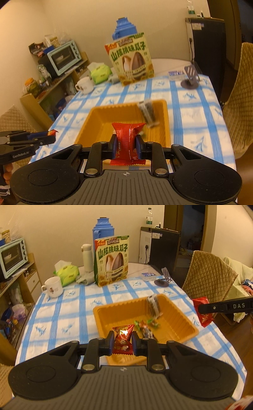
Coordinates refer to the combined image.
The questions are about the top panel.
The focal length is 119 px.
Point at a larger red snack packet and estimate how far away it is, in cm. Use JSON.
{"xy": [127, 141], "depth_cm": 13.3}
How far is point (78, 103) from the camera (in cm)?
65.1
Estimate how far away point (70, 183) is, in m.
0.044
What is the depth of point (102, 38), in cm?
117.4
